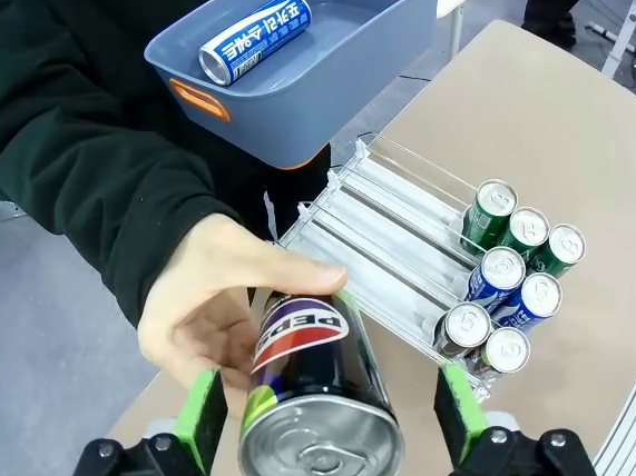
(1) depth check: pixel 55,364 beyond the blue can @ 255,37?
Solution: yes
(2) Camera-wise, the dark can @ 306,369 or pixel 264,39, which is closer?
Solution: The dark can @ 306,369.
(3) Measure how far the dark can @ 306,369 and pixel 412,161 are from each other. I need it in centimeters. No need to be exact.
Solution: 58 centimeters
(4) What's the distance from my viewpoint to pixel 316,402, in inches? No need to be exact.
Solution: Its depth is about 4 inches.
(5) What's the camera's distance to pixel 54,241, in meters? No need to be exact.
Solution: Close to 1.82 meters.
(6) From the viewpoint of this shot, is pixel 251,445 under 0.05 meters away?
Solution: no
